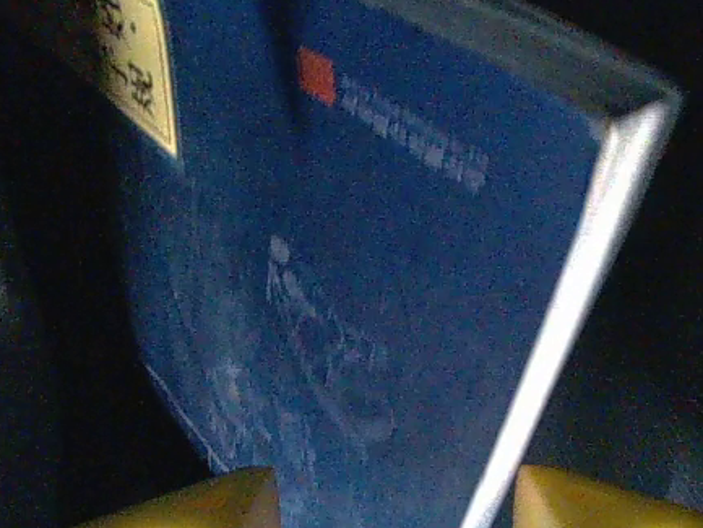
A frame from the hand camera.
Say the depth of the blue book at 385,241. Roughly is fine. 9 cm
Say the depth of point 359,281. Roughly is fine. 9 cm
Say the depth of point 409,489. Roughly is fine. 10 cm
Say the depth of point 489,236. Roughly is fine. 7 cm
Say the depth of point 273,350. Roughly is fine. 12 cm
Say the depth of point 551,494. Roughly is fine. 8 cm
